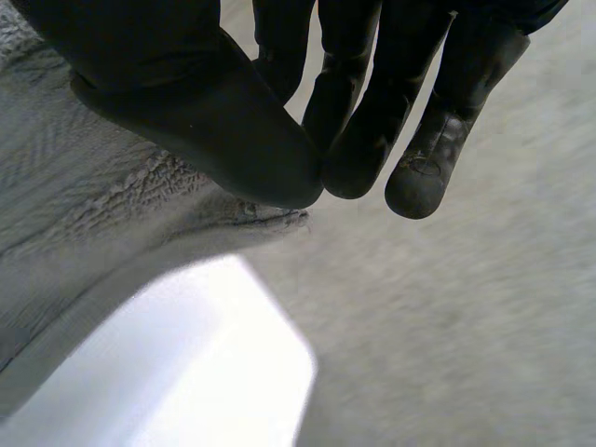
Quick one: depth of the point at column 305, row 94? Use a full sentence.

The depth of the point at column 305, row 94 is 63.5 cm.

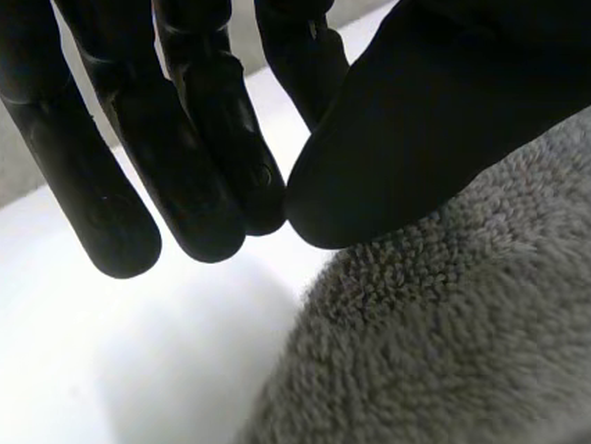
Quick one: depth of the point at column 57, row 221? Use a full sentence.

The depth of the point at column 57, row 221 is 48.5 cm.

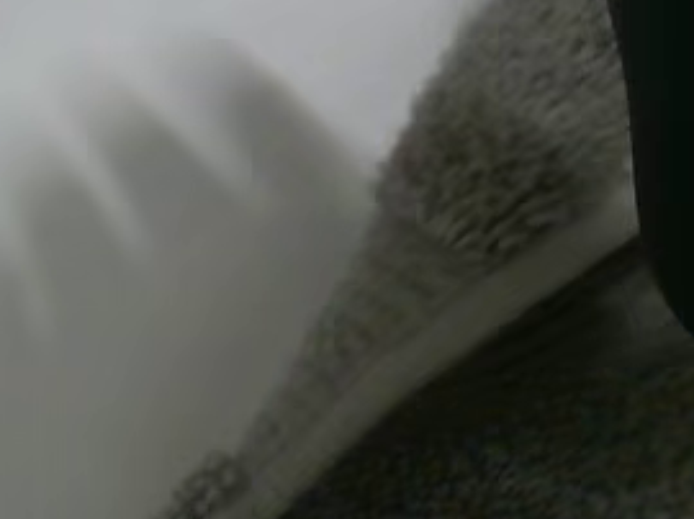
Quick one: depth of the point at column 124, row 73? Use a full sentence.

The depth of the point at column 124, row 73 is 34.1 cm.

